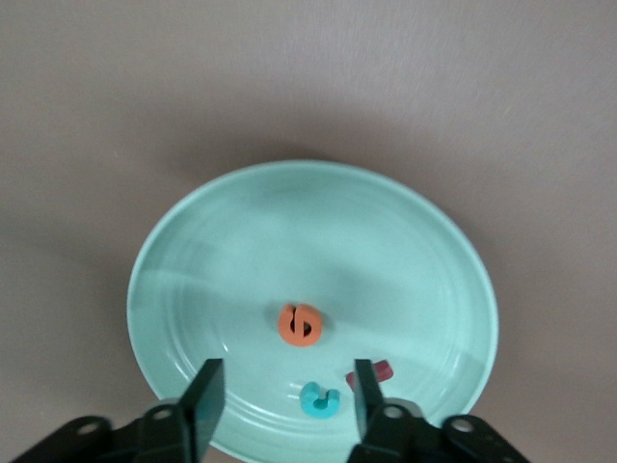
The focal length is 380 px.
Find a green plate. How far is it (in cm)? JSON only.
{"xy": [241, 241], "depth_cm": 20.7}
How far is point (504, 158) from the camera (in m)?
0.18
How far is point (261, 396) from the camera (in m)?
0.24
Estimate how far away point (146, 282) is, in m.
0.20
